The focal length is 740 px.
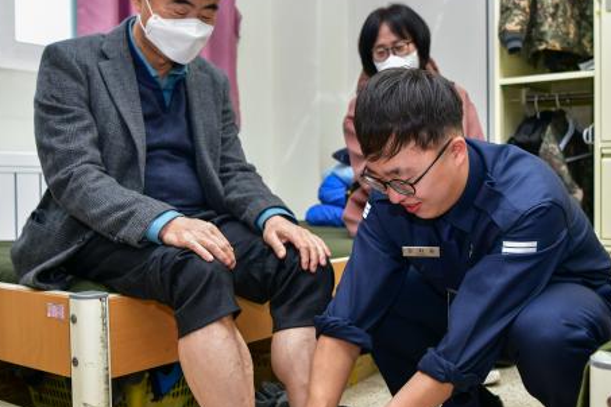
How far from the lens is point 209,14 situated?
147cm

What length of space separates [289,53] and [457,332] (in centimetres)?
244

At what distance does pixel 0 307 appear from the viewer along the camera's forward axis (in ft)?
4.60

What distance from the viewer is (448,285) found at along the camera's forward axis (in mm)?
1267

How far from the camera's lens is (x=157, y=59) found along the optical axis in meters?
1.50

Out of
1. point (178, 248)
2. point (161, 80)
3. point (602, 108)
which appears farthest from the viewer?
point (602, 108)

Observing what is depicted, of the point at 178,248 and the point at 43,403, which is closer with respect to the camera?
the point at 178,248

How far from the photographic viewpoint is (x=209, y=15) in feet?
4.83

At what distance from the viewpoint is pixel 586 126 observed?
2.66m

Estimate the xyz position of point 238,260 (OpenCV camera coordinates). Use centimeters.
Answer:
(-13, 11, 139)

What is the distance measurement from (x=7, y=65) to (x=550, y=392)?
1.89 m

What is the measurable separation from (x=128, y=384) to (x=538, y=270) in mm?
948

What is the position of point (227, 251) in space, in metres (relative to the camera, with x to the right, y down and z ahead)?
(-0.13, 0.08, 1.26)

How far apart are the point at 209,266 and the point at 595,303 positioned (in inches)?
24.2

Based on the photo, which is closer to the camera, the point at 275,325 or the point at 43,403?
the point at 275,325

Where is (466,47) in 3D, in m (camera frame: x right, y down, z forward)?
(0.67, -0.65, 3.06)

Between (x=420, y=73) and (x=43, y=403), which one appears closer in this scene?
(x=420, y=73)

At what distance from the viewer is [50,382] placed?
64.2 inches

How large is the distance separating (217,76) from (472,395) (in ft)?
2.85

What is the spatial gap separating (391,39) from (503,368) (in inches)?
38.5

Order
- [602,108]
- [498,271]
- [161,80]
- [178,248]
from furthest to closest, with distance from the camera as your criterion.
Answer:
[602,108], [161,80], [178,248], [498,271]

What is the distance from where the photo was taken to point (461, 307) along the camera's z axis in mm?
1058

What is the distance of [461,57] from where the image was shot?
308cm
